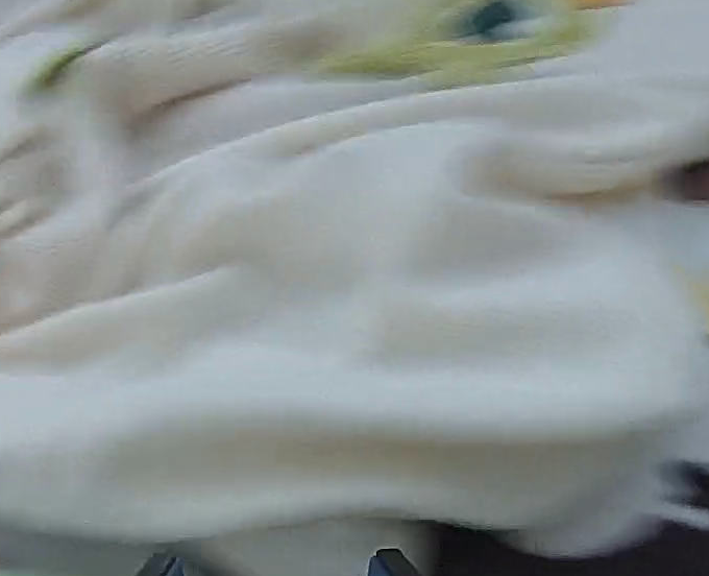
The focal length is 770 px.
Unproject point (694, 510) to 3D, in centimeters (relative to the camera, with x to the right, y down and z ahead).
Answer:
(8.7, 5.2, 17.6)

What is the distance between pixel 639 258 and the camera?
0.203 metres

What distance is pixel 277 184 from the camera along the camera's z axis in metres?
0.223

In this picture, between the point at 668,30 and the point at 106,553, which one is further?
the point at 668,30

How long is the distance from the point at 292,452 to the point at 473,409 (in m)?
0.043

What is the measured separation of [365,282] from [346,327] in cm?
1.3

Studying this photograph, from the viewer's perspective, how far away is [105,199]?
0.819ft

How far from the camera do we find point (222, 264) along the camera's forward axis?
0.218 m

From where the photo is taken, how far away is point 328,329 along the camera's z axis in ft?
0.644

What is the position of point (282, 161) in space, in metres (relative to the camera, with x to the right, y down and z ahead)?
(-0.022, -0.040, 0.239)

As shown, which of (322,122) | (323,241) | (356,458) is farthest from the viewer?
(322,122)

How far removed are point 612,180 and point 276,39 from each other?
14.9 centimetres

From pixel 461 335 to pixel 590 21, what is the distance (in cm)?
18.7

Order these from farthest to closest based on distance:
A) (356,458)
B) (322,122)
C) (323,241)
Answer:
(322,122) → (323,241) → (356,458)

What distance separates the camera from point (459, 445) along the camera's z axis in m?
0.172

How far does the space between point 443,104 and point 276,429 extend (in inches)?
4.94

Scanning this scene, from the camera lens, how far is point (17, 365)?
0.693 feet

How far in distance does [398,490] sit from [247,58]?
19.4 centimetres

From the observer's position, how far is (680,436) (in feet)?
0.624

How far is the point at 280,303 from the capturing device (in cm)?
20.7

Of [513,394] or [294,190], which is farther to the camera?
[294,190]

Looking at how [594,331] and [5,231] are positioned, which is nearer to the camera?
[594,331]

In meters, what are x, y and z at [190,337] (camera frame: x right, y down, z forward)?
(-0.044, 0.013, 0.205)
